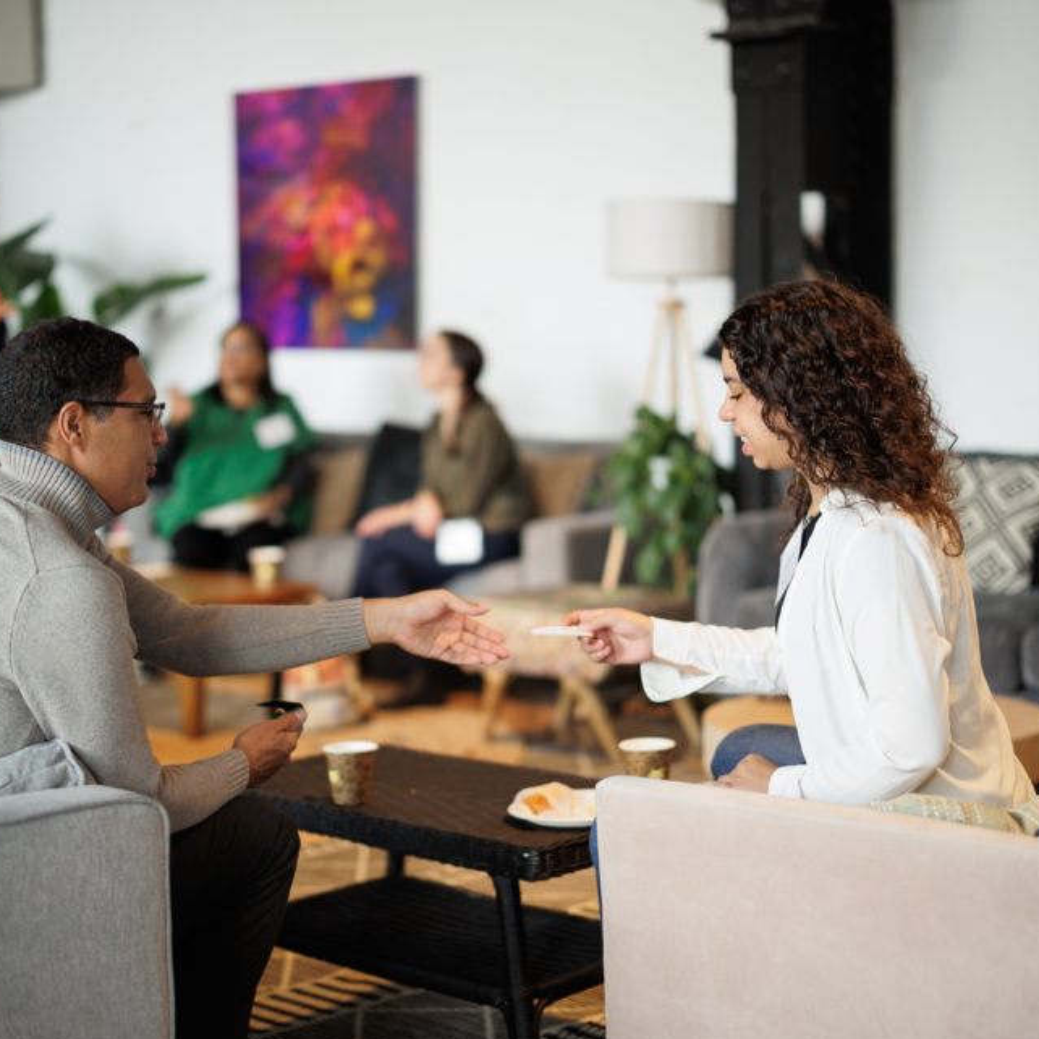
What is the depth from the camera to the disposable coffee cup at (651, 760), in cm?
251.4
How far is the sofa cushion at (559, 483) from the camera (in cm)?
589.5
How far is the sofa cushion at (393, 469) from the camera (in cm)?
634.0
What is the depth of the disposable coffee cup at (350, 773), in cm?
268.6
